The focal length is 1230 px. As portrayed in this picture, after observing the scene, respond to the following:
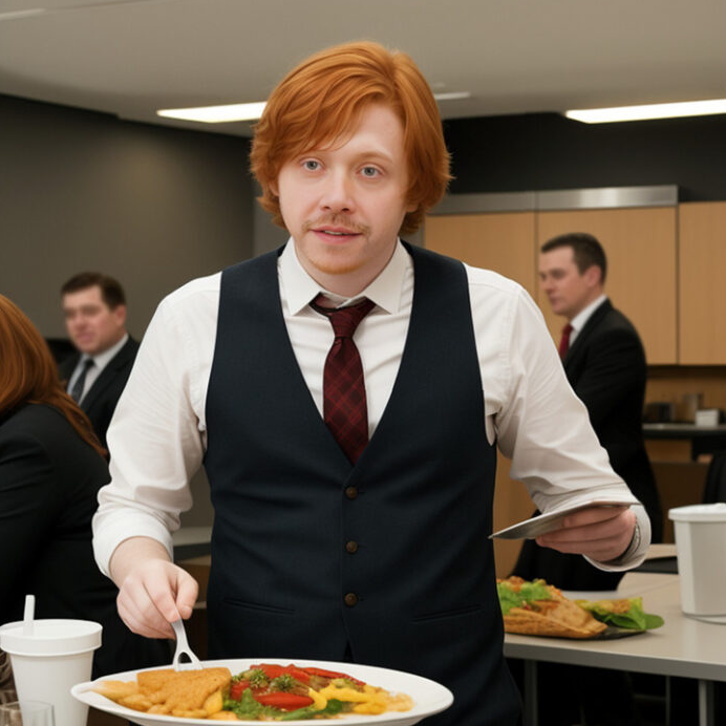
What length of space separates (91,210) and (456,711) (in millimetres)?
6036

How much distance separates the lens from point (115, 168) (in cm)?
742

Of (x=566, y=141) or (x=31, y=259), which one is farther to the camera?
(x=566, y=141)

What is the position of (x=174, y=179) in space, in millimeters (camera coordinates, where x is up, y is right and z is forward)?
(1158, -1192, 7769)

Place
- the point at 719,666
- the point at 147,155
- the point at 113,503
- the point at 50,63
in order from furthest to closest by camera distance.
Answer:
the point at 147,155 → the point at 50,63 → the point at 719,666 → the point at 113,503

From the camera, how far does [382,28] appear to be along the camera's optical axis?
5.31 metres

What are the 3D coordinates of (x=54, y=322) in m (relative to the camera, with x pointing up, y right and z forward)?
(0.23, -1.74, 6.92)

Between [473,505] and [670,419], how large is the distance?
641cm

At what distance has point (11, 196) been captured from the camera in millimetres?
6762

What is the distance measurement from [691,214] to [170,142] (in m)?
3.29

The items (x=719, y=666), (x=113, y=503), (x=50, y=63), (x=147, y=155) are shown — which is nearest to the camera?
(x=113, y=503)

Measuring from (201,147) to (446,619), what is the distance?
22.0 ft

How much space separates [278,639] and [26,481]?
0.89 metres

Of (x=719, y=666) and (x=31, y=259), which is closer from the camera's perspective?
(x=719, y=666)

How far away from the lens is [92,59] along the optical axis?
235 inches

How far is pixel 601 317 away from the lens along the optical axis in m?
4.31

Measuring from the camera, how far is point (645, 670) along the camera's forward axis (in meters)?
2.43

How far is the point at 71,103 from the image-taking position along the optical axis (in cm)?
704

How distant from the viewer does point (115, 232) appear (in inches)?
289

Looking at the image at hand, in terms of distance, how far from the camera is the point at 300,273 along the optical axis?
168 centimetres

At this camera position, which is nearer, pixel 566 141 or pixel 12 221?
pixel 12 221

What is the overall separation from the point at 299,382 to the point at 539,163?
6.78 metres

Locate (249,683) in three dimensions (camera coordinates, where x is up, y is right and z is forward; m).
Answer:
(-0.34, -0.12, 1.31)
